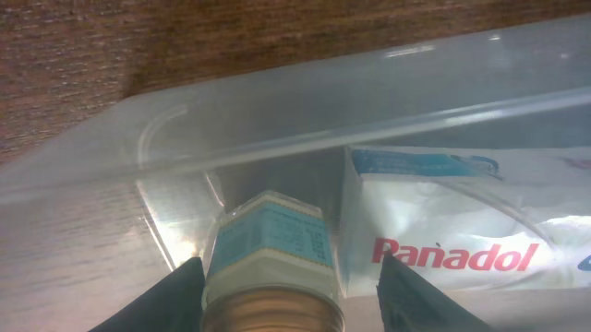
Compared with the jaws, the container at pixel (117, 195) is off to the left.
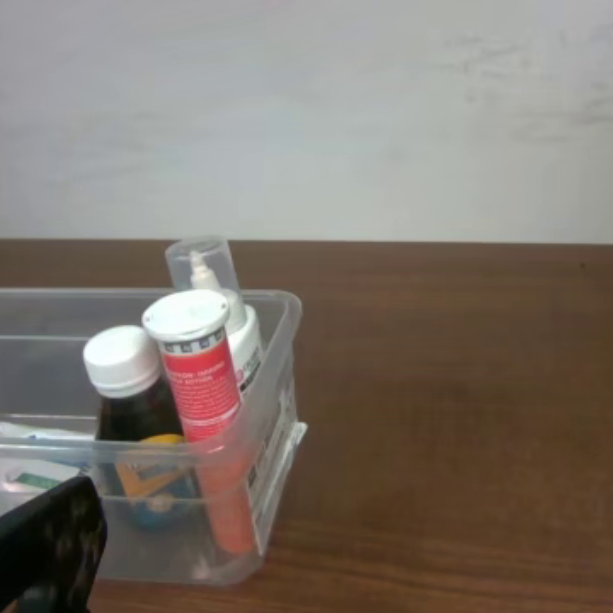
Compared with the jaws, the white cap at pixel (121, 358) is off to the left.
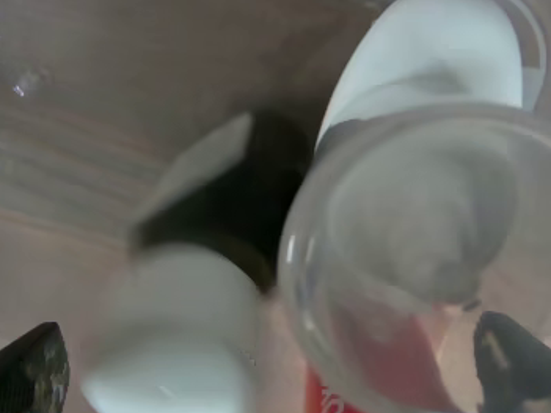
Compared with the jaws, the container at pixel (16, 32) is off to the left.
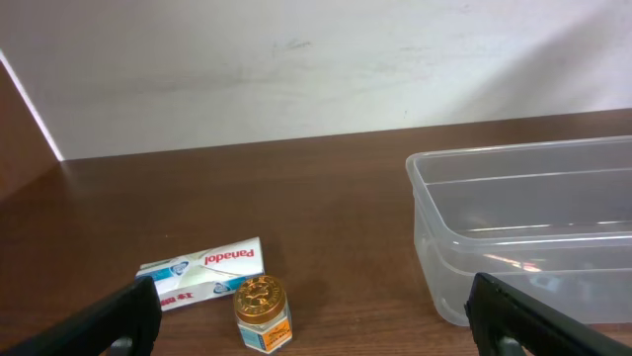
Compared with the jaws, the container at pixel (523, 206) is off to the right.
